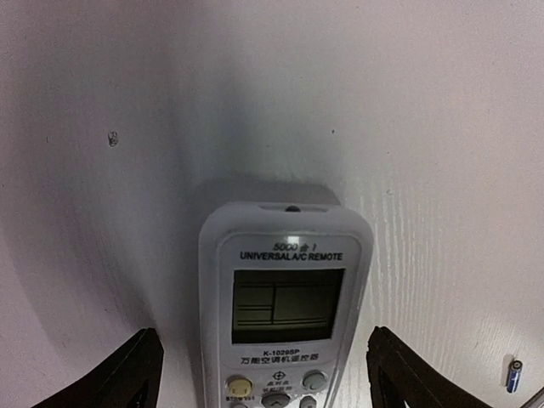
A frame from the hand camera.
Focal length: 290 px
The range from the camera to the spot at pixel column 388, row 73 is 0.090 m.
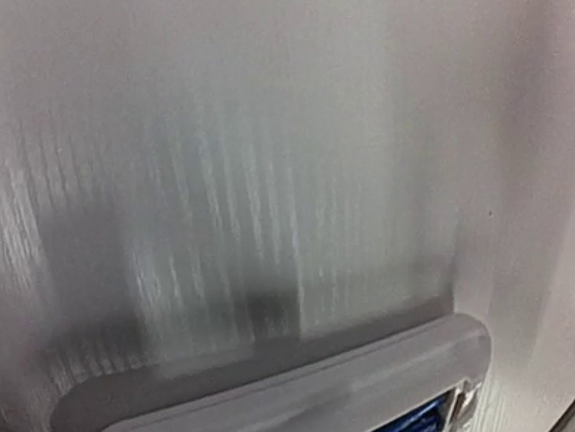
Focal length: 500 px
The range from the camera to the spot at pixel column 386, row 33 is 0.116 m.
